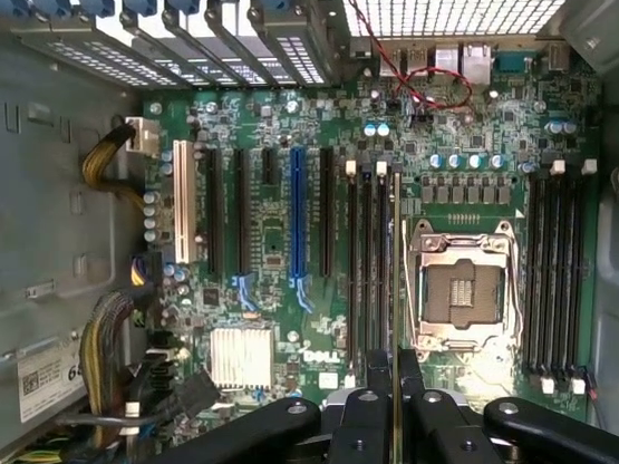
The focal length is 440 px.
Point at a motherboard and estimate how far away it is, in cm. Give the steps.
Position in the image: (330, 224)
Edges: (162, 257), (595, 233)
Apparent size = sqrt((595 - 162)^2 + (257 - 233)^2) = 434 px
Physical size: about 30.8 cm
Depth = focal length * physical size / apparent size = 440 * 30.8 / 434 = 31.2 cm
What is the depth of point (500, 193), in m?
0.296
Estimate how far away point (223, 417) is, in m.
0.328
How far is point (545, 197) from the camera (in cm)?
29.7
